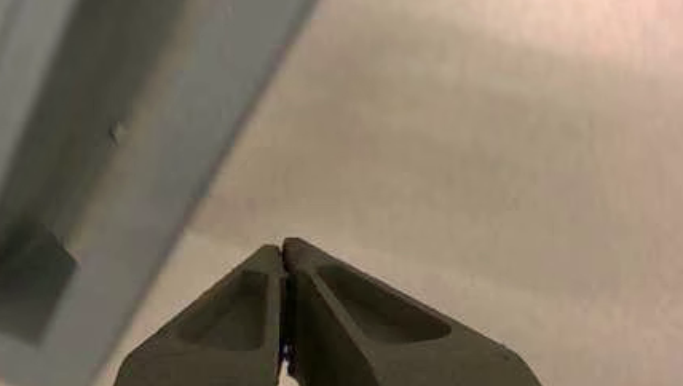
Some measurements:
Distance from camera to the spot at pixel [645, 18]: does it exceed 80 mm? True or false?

true

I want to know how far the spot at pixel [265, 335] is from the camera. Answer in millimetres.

approximately 93 mm

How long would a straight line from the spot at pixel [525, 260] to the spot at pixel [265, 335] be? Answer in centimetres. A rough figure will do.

approximately 15 cm

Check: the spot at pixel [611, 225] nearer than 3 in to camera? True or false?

false

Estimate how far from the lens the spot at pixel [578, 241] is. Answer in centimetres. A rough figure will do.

approximately 22 cm

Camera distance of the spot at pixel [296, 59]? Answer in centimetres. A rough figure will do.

approximately 21 cm

